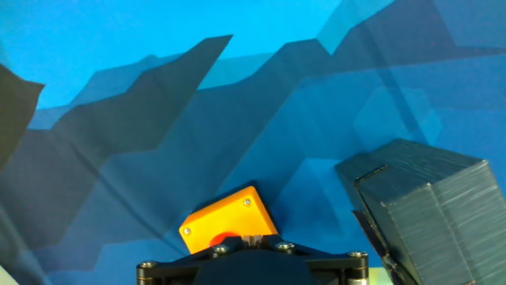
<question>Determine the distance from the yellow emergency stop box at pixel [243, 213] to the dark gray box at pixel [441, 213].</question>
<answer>That's roughly 0.170 m.</answer>
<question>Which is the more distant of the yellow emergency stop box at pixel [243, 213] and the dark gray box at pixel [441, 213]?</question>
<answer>I'd go with the yellow emergency stop box.</answer>
